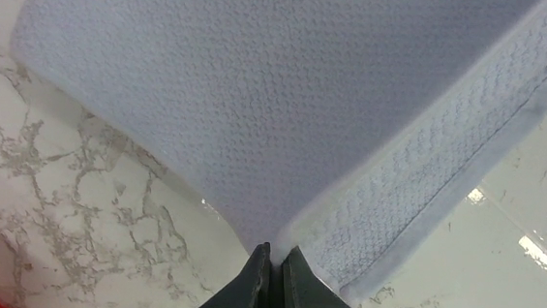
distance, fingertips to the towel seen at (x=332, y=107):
3.5in.
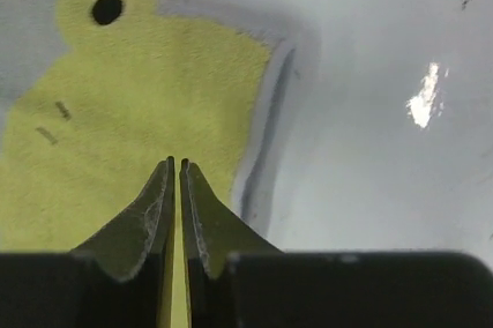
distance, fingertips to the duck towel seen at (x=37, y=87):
4.0in.
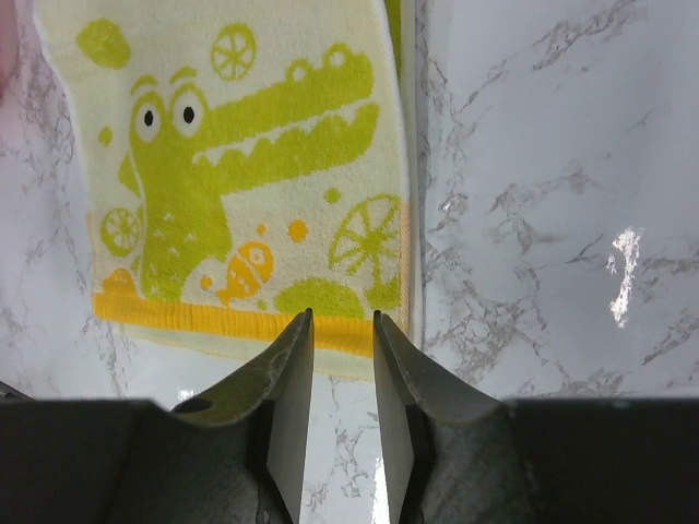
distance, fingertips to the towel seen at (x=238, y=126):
5.6in.
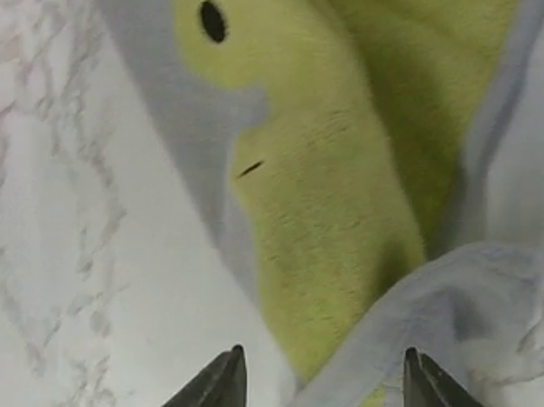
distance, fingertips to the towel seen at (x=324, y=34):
4.0in.
